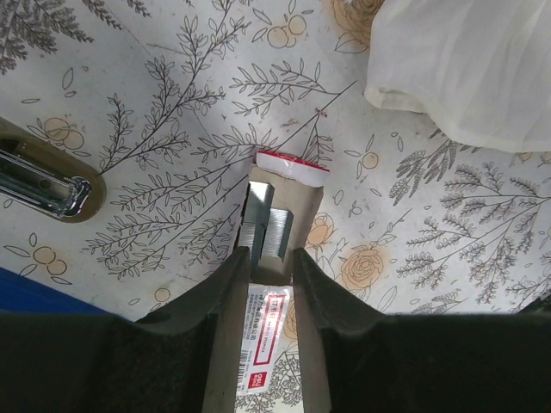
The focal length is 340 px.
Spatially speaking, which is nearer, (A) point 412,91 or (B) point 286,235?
(A) point 412,91

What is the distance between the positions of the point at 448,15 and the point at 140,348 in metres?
0.18

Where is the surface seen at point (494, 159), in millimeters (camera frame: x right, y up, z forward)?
(128, 30, 195)

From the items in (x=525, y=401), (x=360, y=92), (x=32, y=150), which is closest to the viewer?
(x=525, y=401)

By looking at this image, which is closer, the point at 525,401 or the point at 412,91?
the point at 525,401

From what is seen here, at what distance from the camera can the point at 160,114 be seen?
15.1 cm

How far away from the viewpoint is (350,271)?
198 mm

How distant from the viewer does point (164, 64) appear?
0.14m

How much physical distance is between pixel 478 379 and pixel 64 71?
6.64 inches

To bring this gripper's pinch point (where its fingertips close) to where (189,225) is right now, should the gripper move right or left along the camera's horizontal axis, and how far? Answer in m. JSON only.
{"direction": "left", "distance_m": 0.041}

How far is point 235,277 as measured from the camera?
105mm

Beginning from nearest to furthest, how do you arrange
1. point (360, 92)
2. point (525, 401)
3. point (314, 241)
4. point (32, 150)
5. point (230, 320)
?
point (525, 401) < point (230, 320) < point (32, 150) < point (360, 92) < point (314, 241)

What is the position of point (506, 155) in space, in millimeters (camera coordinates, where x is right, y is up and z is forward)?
(135, 33, 196)

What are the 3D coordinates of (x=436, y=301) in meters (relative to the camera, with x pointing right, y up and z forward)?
(0.106, -0.060, 0.220)

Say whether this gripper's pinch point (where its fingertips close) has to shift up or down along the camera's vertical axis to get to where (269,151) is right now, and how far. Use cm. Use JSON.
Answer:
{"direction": "up", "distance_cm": 4.7}

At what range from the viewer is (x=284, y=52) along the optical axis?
153 millimetres

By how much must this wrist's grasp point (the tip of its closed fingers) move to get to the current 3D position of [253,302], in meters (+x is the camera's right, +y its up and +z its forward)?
(-0.008, -0.028, 0.022)

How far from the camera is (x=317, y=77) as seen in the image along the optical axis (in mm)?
160

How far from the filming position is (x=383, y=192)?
0.19 meters

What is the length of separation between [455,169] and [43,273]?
22.5 centimetres

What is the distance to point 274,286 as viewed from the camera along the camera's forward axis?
173mm

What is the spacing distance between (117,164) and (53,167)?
0.03 metres

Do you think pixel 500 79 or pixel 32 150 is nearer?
pixel 32 150

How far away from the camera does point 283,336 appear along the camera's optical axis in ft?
0.67

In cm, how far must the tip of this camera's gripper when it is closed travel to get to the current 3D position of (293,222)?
2.8

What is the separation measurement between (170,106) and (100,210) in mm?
59

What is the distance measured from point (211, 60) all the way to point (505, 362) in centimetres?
15.1
